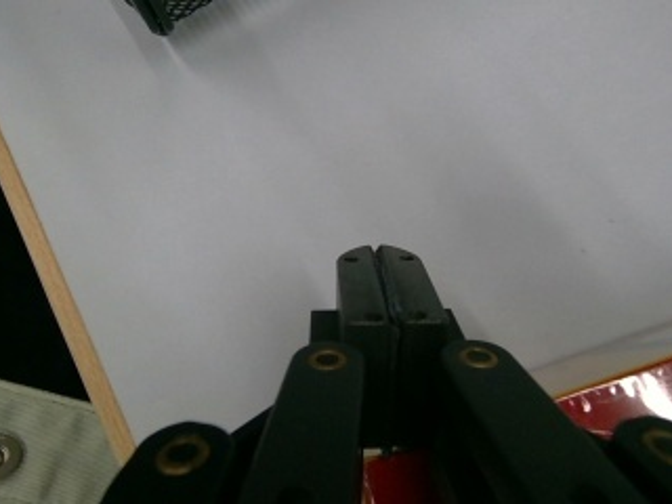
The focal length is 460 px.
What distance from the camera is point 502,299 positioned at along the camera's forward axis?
0.456 feet

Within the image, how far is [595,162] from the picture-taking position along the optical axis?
145mm

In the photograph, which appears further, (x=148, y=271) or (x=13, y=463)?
(x=13, y=463)

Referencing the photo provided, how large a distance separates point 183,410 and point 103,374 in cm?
2.7

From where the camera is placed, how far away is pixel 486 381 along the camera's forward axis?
6.5cm

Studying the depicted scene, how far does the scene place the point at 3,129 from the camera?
158 millimetres

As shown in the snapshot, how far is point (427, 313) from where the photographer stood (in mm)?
79

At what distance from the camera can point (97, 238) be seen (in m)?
0.15

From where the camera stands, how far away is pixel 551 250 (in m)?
0.14

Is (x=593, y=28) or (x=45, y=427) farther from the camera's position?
(x=45, y=427)

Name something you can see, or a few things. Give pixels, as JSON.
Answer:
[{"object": "basket", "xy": [160, 11]}]

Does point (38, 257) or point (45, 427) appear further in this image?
point (45, 427)

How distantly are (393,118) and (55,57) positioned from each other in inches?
4.87

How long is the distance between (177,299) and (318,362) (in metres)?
0.09

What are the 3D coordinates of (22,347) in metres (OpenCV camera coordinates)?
(-0.132, 0.040, 0.192)

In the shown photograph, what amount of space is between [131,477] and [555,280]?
0.13 metres

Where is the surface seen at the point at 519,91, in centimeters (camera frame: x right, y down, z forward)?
(6.2, -5.4, 15.2)

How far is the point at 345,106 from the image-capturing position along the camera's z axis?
0.15m
